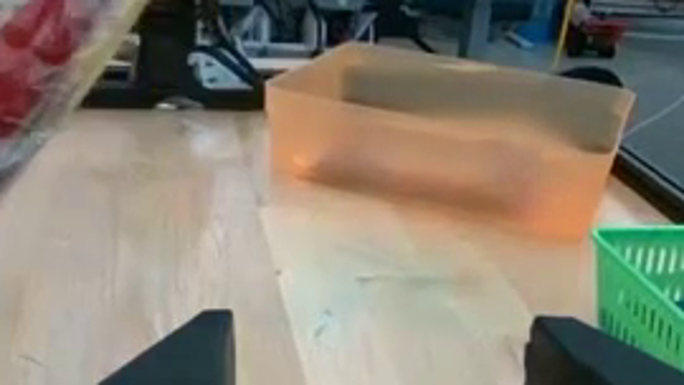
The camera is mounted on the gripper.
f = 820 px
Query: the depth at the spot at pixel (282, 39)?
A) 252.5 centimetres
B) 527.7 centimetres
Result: A
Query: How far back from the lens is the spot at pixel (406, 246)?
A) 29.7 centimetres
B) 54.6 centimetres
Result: B
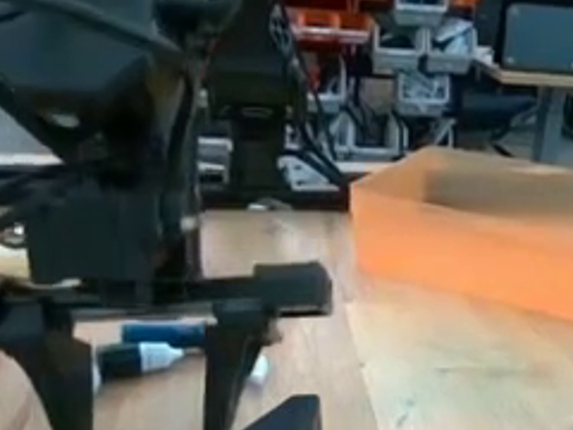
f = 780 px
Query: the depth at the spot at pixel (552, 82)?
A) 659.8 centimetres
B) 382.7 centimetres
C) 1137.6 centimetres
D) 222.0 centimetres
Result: D
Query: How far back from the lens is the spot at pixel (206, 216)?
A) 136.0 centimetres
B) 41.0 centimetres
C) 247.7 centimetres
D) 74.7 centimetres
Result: D
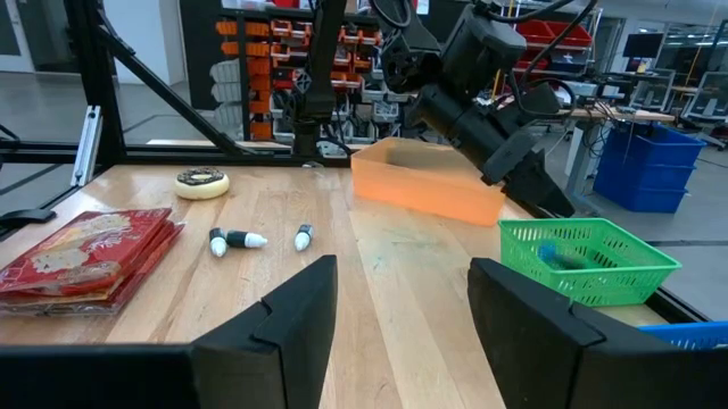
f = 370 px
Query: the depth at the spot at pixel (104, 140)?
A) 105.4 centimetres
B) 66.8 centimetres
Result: B
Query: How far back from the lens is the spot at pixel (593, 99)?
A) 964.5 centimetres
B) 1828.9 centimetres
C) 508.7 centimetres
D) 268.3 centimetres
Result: D
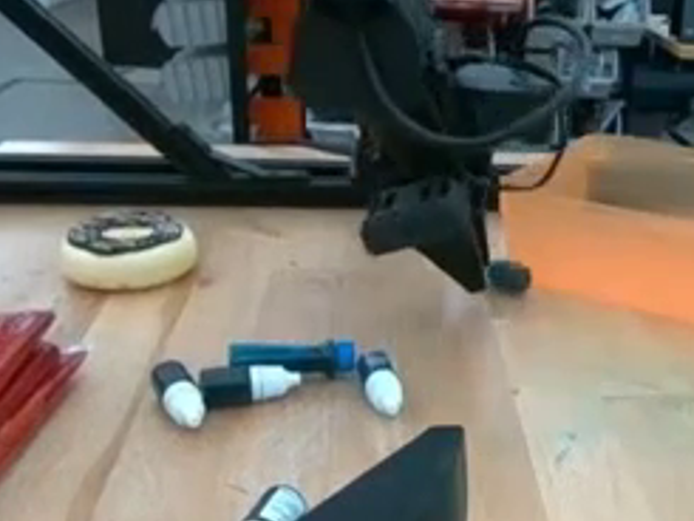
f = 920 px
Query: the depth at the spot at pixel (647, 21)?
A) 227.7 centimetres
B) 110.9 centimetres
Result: A
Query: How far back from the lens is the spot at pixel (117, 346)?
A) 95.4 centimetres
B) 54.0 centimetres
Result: B
